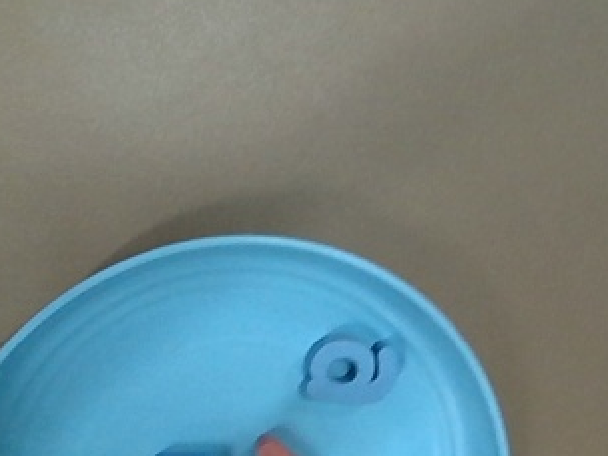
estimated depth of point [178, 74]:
27.0 centimetres
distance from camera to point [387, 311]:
28.0 centimetres
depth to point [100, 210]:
27.0 centimetres
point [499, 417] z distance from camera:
27.7 centimetres
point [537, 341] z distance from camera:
30.7 centimetres
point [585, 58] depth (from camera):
29.7 centimetres
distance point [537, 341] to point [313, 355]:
9.4 centimetres
